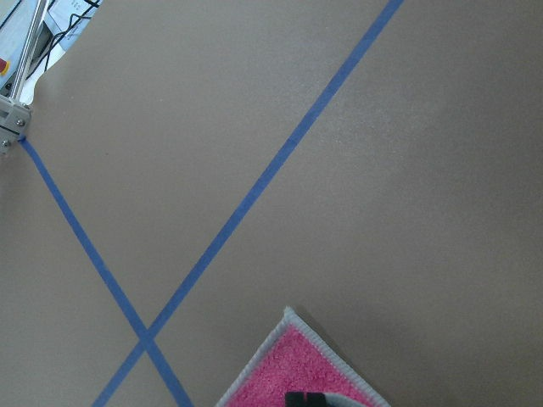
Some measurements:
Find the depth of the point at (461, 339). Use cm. 19 centimeters
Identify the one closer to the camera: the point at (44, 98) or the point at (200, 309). the point at (200, 309)
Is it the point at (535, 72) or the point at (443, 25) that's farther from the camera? the point at (443, 25)
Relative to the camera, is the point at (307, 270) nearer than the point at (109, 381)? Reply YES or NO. YES
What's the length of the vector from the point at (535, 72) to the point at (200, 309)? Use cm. 26 centimeters
